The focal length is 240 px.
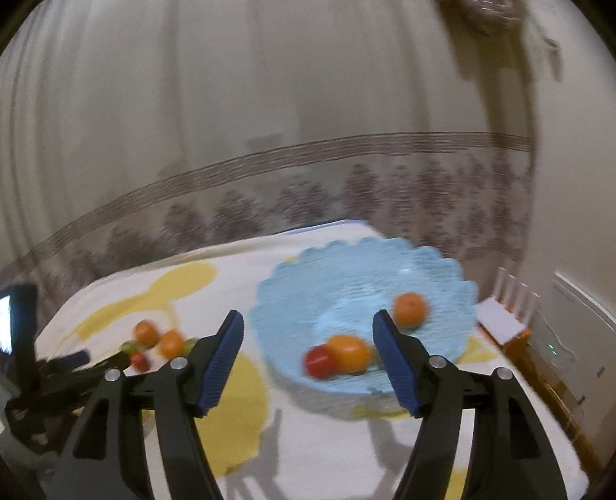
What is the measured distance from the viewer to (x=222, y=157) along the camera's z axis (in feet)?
1.607

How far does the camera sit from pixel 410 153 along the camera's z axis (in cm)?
46.8

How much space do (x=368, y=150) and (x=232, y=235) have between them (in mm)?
389

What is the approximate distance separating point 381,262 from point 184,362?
0.268 m

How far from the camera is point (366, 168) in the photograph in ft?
1.836

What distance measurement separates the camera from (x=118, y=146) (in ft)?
1.344

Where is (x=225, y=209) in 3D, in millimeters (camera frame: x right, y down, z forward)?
(-191, -94, 541)

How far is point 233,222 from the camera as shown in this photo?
0.559 metres

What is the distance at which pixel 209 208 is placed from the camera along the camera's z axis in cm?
53.5

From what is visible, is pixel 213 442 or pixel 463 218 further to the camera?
pixel 463 218

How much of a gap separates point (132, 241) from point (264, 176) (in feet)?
1.253

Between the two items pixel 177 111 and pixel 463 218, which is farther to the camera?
pixel 463 218

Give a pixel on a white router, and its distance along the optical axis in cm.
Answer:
(502, 313), 69.0 cm

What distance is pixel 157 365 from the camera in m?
0.237

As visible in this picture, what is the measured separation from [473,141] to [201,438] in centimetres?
87.5

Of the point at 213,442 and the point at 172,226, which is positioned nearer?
the point at 213,442

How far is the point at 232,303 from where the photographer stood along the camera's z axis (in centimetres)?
33.2

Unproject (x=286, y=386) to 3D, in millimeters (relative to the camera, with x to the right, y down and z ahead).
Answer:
(-19, 124, 198)
